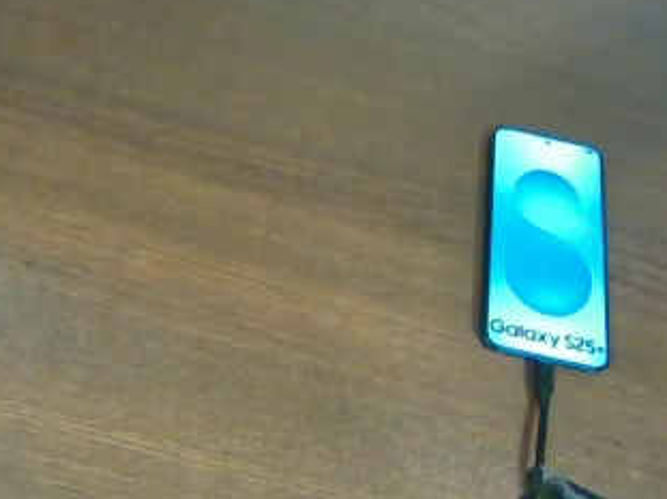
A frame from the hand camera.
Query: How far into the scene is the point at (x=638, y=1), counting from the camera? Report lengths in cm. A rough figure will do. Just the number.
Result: 59
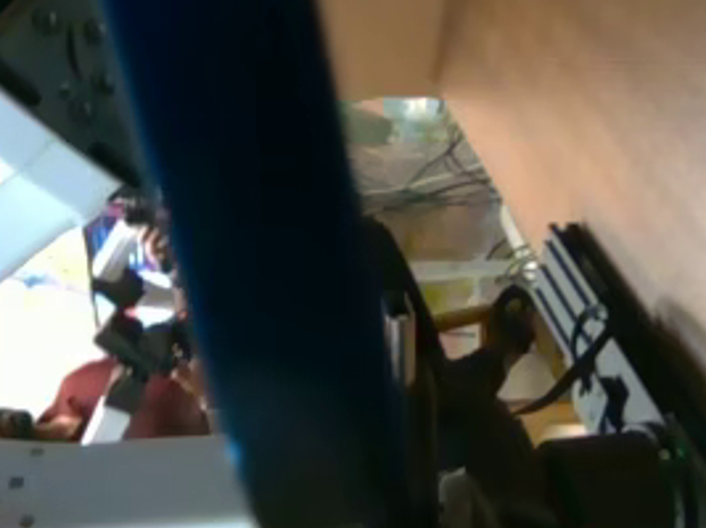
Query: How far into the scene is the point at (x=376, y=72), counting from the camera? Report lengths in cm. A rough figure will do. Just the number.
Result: 88
